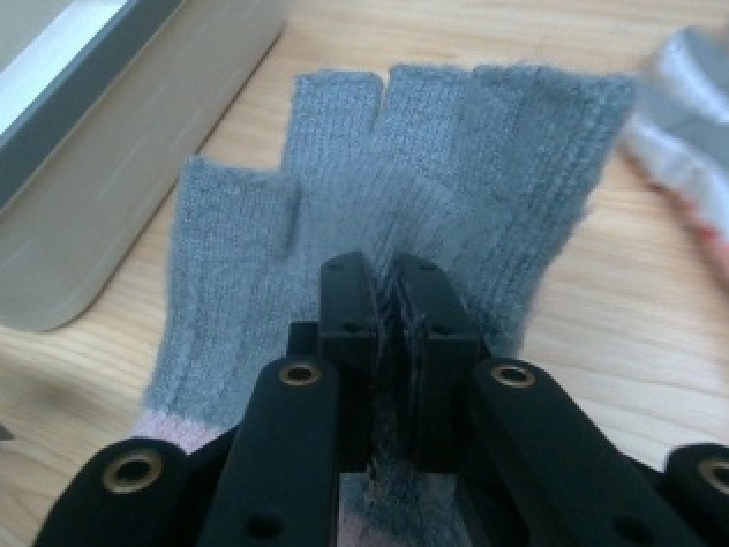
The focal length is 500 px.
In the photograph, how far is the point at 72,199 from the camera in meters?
0.188

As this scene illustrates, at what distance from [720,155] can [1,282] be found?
0.275 metres

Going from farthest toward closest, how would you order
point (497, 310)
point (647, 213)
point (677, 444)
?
1. point (647, 213)
2. point (677, 444)
3. point (497, 310)

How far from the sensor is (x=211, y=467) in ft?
0.205

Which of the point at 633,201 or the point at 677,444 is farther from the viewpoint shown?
the point at 633,201

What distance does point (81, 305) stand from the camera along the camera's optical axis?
215 millimetres

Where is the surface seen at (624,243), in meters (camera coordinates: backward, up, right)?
(-0.218, 0.013, 0.108)

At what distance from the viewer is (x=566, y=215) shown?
4.30 inches

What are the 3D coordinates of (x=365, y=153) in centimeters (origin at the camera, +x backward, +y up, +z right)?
(-13.2, 3.2, 0.0)

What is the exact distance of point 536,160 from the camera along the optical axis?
0.363 feet

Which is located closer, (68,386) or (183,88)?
(68,386)

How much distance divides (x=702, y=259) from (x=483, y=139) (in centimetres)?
14.1

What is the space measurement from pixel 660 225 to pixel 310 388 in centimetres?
20.5

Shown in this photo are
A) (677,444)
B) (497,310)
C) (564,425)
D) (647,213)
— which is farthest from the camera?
(647,213)

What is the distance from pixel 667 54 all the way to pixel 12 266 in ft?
0.961

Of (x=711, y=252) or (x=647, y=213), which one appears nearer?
(x=711, y=252)

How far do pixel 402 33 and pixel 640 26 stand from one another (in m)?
0.129

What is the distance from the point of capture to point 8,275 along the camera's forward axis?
176 mm

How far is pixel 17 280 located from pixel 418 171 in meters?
0.158

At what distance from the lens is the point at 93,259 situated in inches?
8.27

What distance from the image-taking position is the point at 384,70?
0.286 meters

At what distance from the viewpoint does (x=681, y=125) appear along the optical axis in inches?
8.46

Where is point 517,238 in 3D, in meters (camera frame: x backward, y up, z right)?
(-0.112, 0.008, 0.033)
